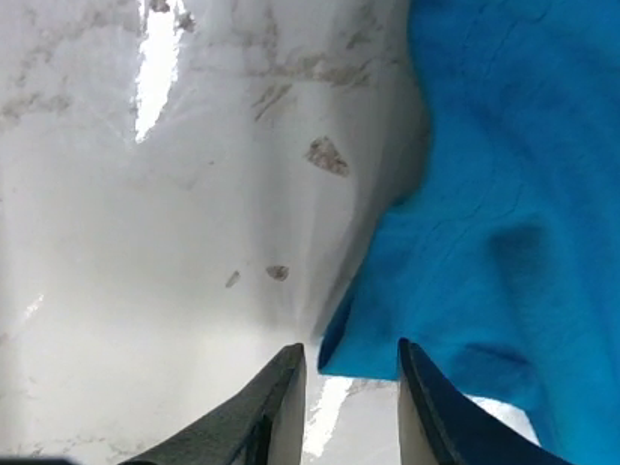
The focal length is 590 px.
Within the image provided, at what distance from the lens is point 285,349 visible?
0.14 m

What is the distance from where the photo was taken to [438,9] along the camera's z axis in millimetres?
112

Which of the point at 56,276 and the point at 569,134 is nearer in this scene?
the point at 569,134

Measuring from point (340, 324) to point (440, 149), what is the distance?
0.06 metres

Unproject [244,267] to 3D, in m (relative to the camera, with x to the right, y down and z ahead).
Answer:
(-0.016, 0.009, 0.147)

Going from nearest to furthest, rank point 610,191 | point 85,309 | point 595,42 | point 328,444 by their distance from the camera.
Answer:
point 595,42 < point 610,191 < point 85,309 < point 328,444

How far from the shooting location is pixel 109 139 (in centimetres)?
12.9

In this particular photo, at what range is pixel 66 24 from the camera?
116 mm

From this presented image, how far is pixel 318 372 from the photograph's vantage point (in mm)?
168

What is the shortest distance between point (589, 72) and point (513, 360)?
0.08 m

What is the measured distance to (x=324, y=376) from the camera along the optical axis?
17.0 cm

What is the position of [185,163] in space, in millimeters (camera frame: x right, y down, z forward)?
(-27, -15, 132)

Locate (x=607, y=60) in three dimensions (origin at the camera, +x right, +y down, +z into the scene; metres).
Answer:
(0.059, -0.034, 0.116)

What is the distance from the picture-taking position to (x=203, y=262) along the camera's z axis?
0.482ft

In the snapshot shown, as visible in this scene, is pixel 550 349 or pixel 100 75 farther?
pixel 550 349

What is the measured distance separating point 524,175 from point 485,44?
0.03 m

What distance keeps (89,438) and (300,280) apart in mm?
92

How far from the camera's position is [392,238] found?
0.14m

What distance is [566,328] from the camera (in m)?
0.15

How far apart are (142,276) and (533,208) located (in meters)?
0.10

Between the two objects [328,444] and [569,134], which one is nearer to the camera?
[569,134]

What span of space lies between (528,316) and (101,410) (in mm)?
127

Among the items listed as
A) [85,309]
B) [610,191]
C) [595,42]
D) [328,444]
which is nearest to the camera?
[595,42]
